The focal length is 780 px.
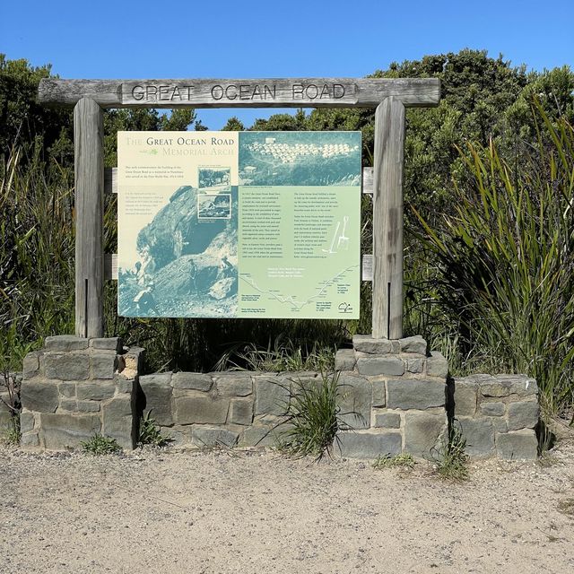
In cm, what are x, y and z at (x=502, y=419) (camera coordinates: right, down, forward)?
(148, 91, 538)

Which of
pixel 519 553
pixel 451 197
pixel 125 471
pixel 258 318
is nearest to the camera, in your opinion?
pixel 519 553

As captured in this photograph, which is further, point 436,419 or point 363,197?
point 363,197

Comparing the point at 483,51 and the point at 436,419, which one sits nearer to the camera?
the point at 436,419

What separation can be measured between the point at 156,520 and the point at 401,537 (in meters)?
1.34

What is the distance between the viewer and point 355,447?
17.3 feet

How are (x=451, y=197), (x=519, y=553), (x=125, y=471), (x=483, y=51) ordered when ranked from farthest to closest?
(x=483, y=51), (x=451, y=197), (x=125, y=471), (x=519, y=553)

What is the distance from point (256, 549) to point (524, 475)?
205cm

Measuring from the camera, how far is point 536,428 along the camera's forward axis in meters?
5.62

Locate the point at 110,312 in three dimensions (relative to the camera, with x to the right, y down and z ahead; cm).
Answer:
(-143, 21, 634)

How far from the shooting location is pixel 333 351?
6031 millimetres

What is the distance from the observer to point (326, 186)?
552 cm

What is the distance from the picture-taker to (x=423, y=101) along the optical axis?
541cm

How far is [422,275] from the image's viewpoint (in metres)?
7.32

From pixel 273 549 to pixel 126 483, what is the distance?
1.30 m

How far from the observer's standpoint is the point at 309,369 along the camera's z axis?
581cm

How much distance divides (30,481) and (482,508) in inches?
109

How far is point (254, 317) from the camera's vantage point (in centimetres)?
570

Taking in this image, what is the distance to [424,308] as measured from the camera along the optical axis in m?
7.04

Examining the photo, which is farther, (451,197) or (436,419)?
(451,197)

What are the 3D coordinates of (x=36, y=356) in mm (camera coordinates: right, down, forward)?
(-1754, 486, 5480)

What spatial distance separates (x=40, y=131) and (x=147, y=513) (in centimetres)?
1215

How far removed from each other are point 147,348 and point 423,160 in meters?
5.71
